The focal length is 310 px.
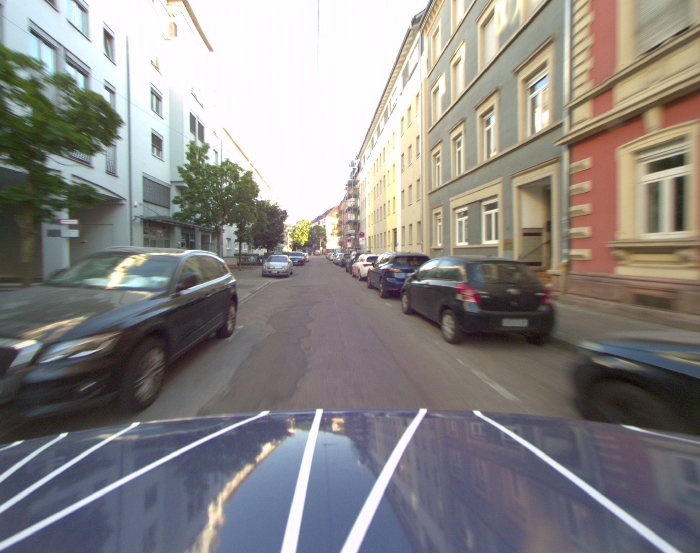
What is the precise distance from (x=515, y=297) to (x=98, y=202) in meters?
8.53

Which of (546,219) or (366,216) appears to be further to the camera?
(366,216)

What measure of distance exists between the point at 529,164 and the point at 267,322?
29.8ft

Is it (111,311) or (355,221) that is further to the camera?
(355,221)

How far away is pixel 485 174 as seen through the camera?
1221 centimetres

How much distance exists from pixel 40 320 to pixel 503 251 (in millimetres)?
12114

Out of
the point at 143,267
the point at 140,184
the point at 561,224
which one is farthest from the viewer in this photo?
the point at 140,184

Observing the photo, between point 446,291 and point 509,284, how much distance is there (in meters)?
0.95

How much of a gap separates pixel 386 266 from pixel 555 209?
4818mm

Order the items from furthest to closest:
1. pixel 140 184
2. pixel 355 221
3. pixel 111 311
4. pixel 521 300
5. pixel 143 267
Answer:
pixel 355 221 → pixel 140 184 → pixel 521 300 → pixel 143 267 → pixel 111 311

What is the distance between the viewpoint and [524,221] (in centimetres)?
1049

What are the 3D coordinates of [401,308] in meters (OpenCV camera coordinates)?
(1.39, 0.87, 8.79)

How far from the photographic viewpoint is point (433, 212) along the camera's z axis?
1778 cm

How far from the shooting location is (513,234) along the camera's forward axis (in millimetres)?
10753

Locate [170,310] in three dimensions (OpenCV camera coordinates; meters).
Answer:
(-2.22, 0.42, 3.60)

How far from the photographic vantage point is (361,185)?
45492 millimetres

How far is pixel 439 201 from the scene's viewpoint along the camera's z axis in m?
16.9

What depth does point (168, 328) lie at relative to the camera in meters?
3.43

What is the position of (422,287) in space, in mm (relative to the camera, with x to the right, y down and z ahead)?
(1425, 205, 6354)

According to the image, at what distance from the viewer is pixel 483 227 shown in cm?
1293

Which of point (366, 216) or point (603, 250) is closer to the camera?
point (603, 250)

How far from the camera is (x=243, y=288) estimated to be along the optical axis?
1368 cm

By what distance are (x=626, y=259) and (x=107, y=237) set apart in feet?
67.4
